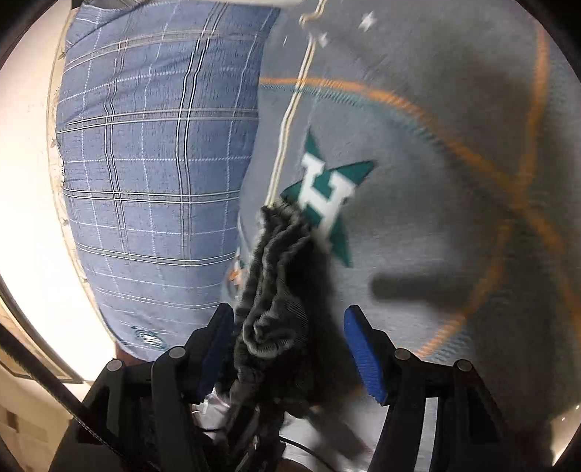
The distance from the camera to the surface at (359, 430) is 13.7cm.
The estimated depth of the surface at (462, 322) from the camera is 8.2cm.
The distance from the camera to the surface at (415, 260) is 10.7cm.
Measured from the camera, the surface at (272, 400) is 14.0cm away.
